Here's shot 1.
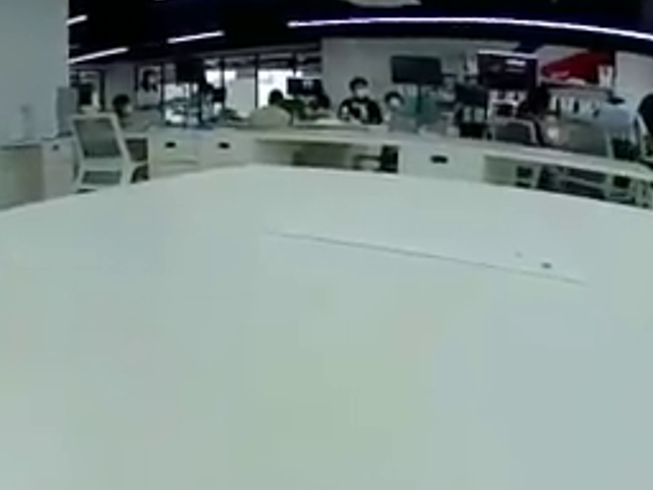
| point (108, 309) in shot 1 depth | 315 millimeters. |
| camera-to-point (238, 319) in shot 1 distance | 307 millimeters. |
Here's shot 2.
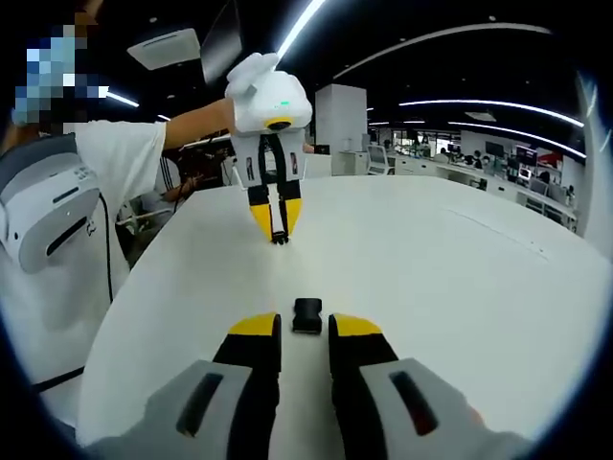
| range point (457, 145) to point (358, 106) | 2977 millimeters. |
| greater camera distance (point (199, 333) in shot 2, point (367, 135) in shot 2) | Point (367, 135) in shot 2. |
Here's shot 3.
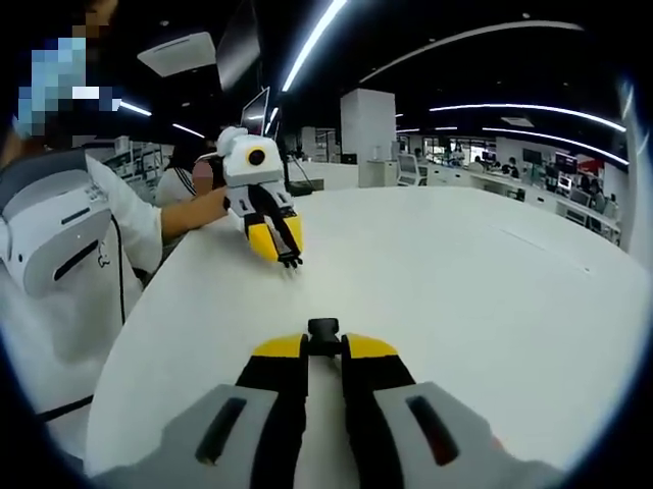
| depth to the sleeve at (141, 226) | 299 millimeters. |
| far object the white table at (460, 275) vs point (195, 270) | Point (195, 270). |
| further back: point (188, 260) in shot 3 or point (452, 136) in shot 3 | Point (452, 136) in shot 3. |
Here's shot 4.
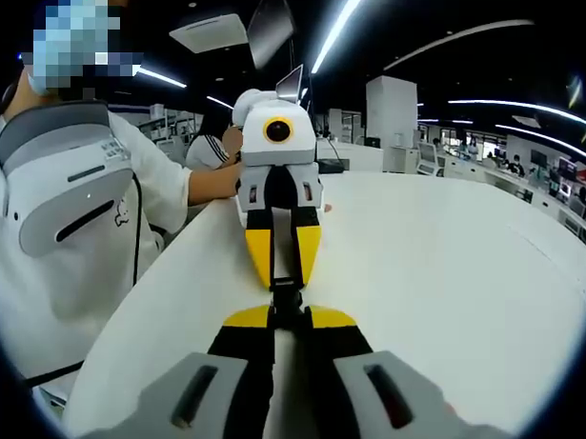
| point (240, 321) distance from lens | 90 millimeters. |
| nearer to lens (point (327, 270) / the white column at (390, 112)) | Point (327, 270). |
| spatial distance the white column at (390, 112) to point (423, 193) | 4991 millimeters. |
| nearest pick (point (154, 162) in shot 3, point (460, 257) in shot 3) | Point (460, 257) in shot 3. |
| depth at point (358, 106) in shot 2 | 4663 millimeters. |
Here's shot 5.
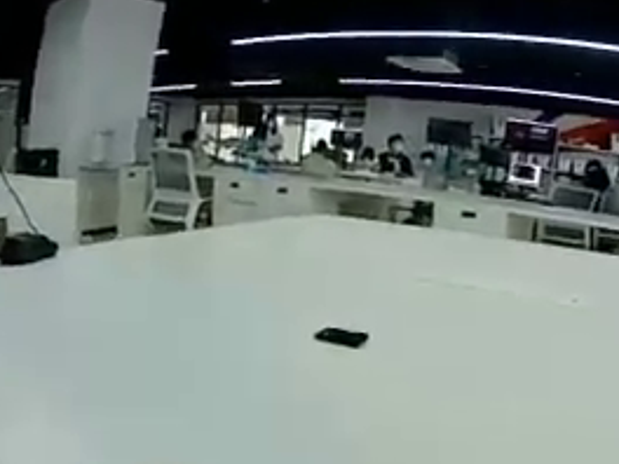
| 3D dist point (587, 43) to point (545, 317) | 4939 millimeters. |
